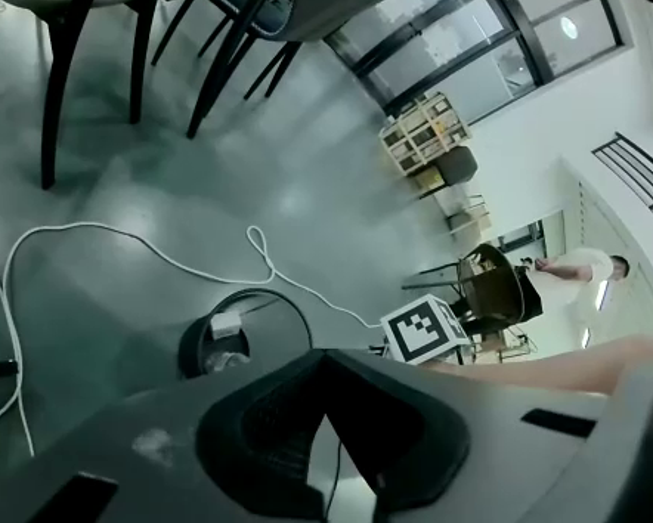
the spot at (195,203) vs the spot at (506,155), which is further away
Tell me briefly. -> It would be the spot at (506,155).
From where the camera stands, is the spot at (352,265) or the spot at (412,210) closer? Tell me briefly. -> The spot at (352,265) is closer to the camera.
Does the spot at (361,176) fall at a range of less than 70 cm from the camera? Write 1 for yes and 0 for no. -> 0
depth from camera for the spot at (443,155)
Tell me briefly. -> About 219 cm.
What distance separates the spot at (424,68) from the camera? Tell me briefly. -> It's 246 cm away.
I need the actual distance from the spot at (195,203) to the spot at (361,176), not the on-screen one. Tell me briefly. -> 123 cm or so.
